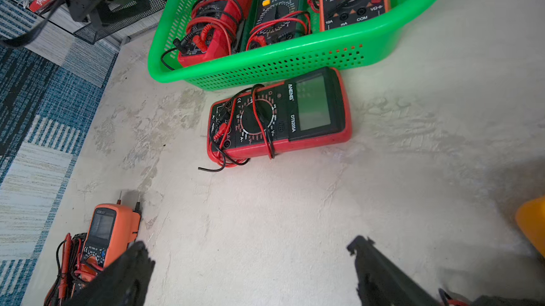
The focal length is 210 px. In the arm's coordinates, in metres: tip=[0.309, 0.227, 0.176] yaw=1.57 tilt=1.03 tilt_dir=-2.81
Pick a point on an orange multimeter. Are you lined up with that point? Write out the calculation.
Orange multimeter: at (106, 231)
Going straight down, the gripper lands at: (326, 255)
Error right in the picture ~ -0.329 m
Error up in the picture ~ 0.027 m
Picture right, in the arm's axes = (cos(yaw), sin(yaw)) = (cos(1.57), sin(1.57)) = (0.001, 1.000)
Picture up, in the arm's axes = (-sin(yaw), cos(yaw)) = (-1.000, 0.001)
Move = error right * picture right + error up * picture up = -0.329 * (0.001, 1.000) + 0.027 * (-1.000, 0.001) = (-0.027, -0.329) m
Goal = tip + move = (0.309, 0.227) + (-0.027, -0.329) = (0.282, -0.102) m
Length of the move = sqrt((-0.027)**2 + (-0.329)**2) = 0.330 m
Lined up (within 0.02 m)? 0.330 >= 0.02, so no
